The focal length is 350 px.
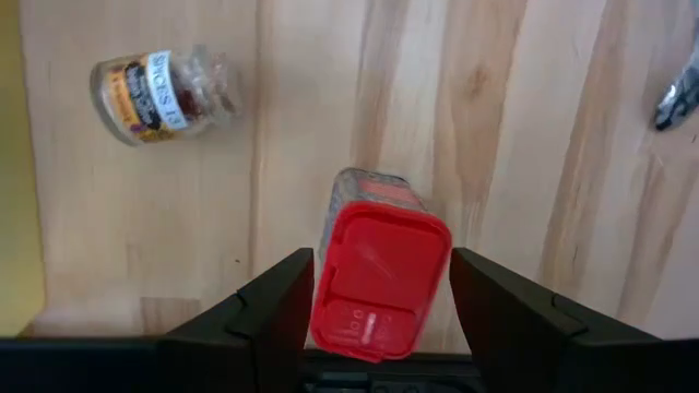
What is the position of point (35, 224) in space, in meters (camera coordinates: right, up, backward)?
(-0.182, -0.014, -0.201)

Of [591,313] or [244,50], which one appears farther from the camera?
[244,50]

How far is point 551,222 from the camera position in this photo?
0.741 ft

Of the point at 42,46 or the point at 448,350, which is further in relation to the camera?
the point at 448,350

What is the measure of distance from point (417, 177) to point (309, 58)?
9.1 centimetres

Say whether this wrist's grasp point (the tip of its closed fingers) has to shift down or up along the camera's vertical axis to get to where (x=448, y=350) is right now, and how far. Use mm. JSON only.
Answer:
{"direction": "down", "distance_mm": 88}

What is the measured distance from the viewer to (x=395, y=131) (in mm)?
204

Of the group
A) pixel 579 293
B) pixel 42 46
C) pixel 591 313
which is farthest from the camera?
pixel 579 293

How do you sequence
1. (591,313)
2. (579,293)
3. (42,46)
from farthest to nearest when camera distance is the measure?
(579,293) > (42,46) > (591,313)

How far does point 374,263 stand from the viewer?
0.13 m

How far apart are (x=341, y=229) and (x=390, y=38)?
0.12 metres

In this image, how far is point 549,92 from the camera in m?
0.20

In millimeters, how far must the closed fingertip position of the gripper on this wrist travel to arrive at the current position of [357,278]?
28

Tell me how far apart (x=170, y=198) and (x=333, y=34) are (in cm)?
13.2

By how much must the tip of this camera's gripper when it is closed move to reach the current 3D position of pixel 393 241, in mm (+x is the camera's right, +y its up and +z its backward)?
(5, 4, -22)

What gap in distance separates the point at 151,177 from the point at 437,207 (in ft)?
0.56

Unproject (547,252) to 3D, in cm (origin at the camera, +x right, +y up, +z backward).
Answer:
(12.9, -3.5, -23.2)

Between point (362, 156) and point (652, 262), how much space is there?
21.3 centimetres

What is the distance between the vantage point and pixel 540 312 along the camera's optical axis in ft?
0.22

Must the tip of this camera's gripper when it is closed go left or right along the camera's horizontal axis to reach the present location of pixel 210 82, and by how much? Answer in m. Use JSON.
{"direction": "left", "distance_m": 0.073}

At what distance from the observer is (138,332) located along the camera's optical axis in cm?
23.1

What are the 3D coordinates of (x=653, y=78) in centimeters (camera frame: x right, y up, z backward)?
(17.5, 7.1, -20.4)

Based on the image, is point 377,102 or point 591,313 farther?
point 377,102

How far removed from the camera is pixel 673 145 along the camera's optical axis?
0.709 feet

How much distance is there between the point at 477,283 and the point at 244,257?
0.17 meters

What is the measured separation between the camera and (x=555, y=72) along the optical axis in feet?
0.66

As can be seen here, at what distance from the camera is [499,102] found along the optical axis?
7.99 inches
